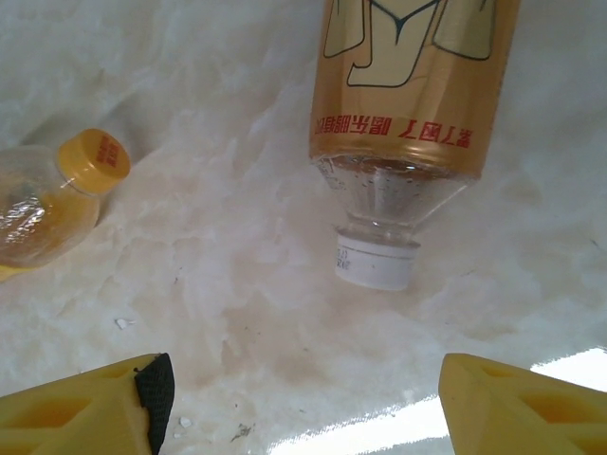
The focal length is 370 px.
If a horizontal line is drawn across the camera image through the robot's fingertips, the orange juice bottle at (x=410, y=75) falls above it.
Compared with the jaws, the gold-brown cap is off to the left.
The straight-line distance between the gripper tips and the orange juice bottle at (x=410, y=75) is 88 millimeters.
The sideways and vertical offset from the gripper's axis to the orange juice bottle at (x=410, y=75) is 31 millimeters right and 66 millimeters up.
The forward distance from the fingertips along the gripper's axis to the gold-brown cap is 109 millimeters.
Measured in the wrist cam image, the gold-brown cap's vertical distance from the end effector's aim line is 25 millimeters up.
